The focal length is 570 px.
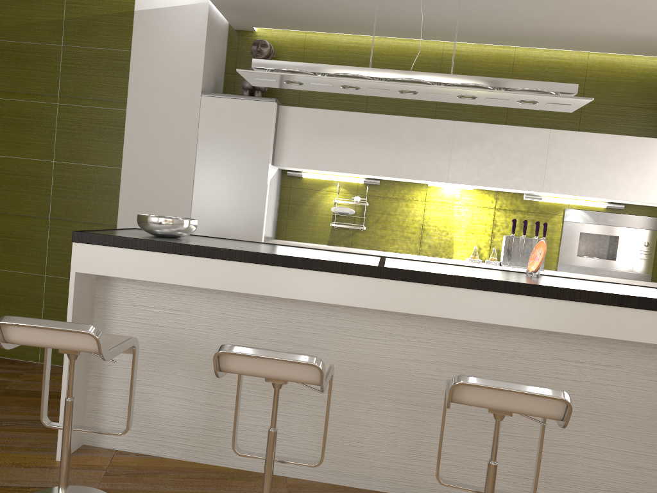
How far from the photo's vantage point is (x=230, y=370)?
6.78 feet

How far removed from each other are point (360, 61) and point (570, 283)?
2.39 m

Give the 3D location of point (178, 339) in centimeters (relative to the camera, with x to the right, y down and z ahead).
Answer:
(-76, 48, 290)

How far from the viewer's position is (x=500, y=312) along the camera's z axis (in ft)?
8.25

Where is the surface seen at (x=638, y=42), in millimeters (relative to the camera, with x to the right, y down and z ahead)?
(2031, -1341, 3734)

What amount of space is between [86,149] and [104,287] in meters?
1.59

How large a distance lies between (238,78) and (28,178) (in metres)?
1.72

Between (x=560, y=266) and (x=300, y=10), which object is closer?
(x=300, y=10)

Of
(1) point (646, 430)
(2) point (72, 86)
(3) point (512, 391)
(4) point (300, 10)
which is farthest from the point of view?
(2) point (72, 86)

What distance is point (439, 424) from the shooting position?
2778 millimetres

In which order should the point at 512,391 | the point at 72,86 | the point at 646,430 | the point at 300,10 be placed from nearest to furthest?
the point at 512,391, the point at 646,430, the point at 300,10, the point at 72,86

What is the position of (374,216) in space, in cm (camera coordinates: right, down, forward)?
(35, -23, 436)

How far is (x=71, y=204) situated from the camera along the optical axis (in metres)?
4.13

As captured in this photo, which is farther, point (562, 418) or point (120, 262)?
point (120, 262)

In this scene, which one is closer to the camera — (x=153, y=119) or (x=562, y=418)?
(x=562, y=418)

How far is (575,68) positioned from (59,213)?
390cm

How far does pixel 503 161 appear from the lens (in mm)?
3911

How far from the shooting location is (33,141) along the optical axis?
163 inches

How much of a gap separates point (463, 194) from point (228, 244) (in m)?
2.08

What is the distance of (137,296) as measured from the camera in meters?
2.92

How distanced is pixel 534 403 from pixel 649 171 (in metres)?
2.59

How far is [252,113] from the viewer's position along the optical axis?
3957mm

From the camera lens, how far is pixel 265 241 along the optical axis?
4.09 m
